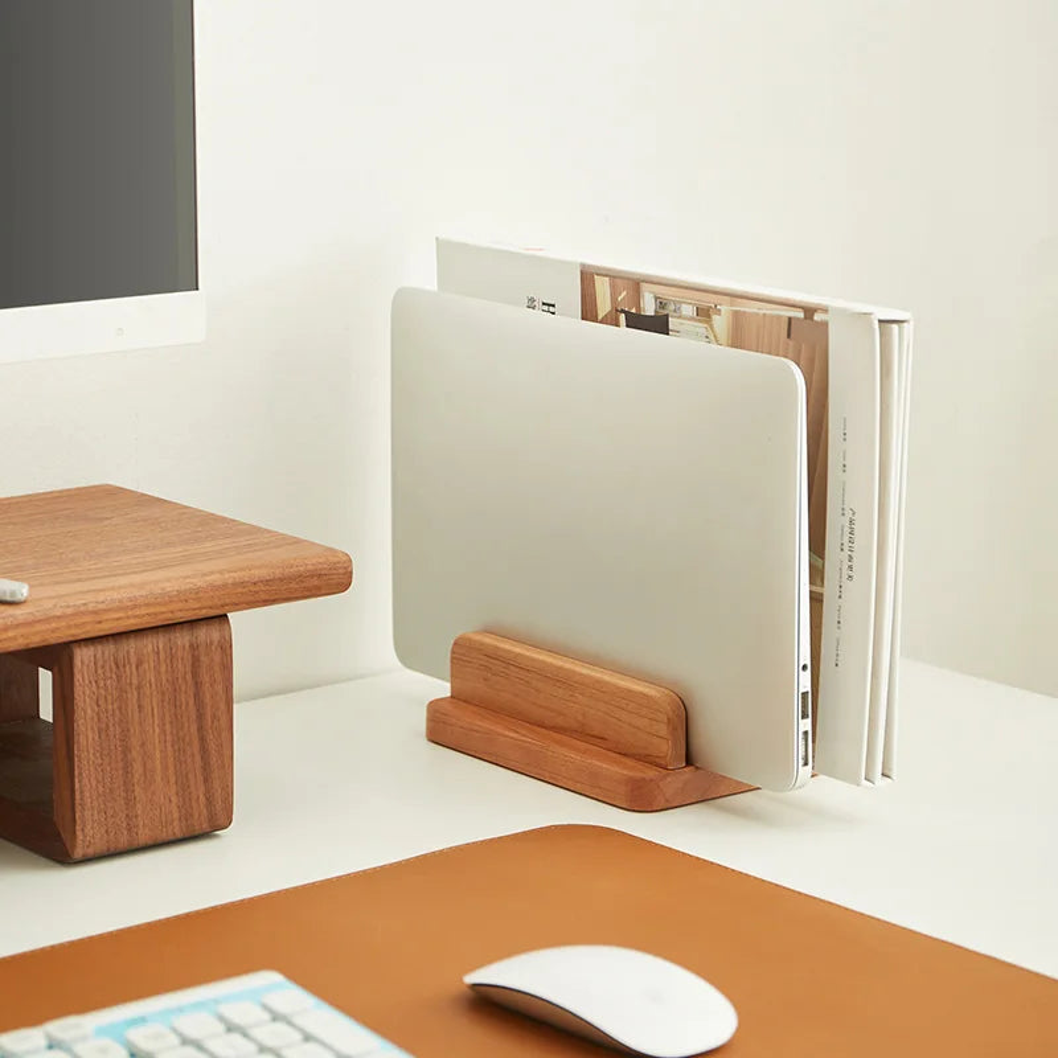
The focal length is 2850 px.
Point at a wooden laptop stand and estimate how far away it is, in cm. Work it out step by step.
Pixel: (571, 725)
Edges: (452, 683), (751, 788)
Size in pixels = sqrt((751 - 452)^2 + (788 - 683)^2) = 317 px
Real size ≈ 17.6 cm
Depth = focal length * real size / size in pixels = 2850 * 17.6 / 317 = 158.2 cm
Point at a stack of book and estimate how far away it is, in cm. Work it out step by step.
Pixel: (839, 452)
Edges: (537, 250), (894, 770)
Size in pixels = sqrt((894 - 537)^2 + (770 - 250)^2) = 631 px
Real size ≈ 33.9 cm
Depth = focal length * real size / size in pixels = 2850 * 33.9 / 631 = 153.1 cm
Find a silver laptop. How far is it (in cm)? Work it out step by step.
Pixel: (610, 512)
Edges: (396, 329), (808, 687)
Size in pixels = sqrt((808 - 396)^2 + (687 - 329)^2) = 546 px
Real size ≈ 30.2 cm
Depth = focal length * real size / size in pixels = 2850 * 30.2 / 546 = 157.6 cm
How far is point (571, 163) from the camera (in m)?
1.885
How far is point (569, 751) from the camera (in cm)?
156.1
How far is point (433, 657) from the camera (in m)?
1.721
